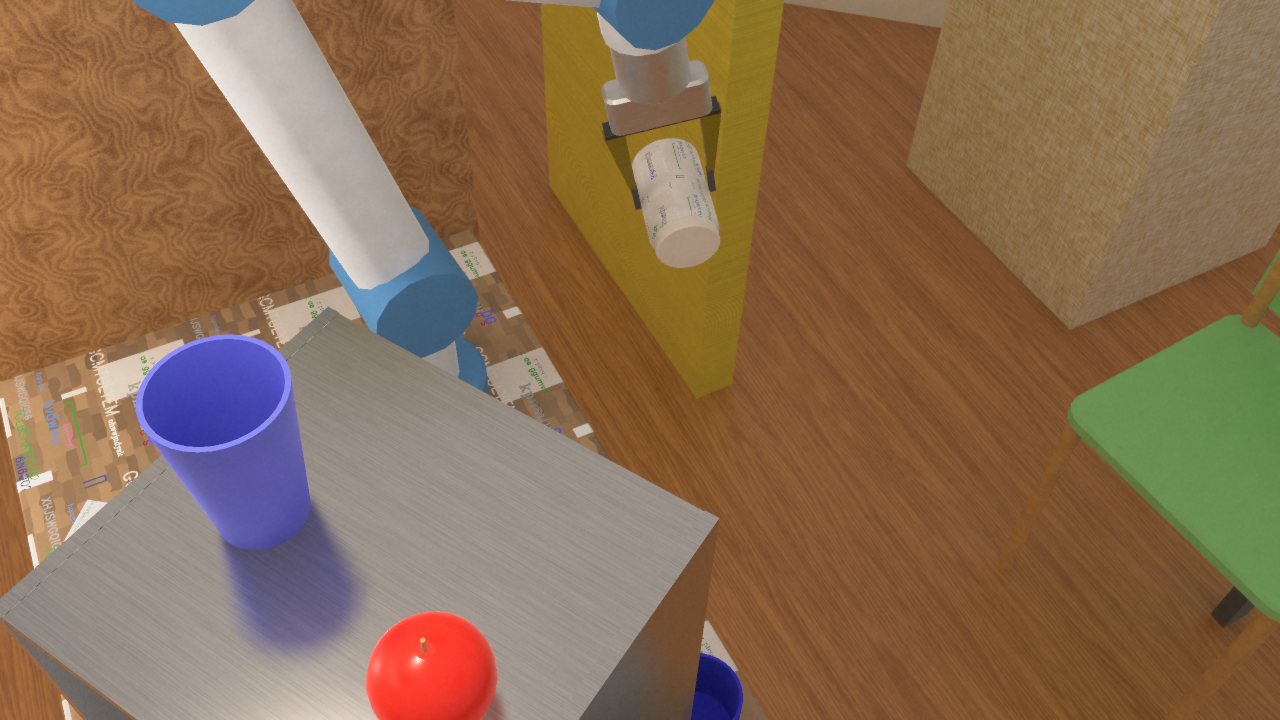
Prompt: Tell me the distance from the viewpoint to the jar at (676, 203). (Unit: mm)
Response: ~1218 millimeters

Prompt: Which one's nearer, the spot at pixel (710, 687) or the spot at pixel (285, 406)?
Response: the spot at pixel (285, 406)

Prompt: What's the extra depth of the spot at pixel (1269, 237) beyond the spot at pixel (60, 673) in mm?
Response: ~2015 millimeters

